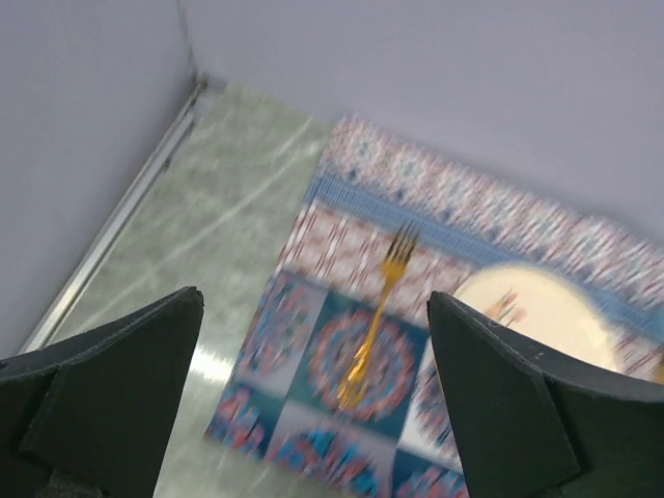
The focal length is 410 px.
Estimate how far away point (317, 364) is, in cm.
40.5
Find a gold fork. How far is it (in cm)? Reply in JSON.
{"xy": [351, 389], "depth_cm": 40.1}
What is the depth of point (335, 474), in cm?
36.7
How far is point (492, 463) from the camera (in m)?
0.090
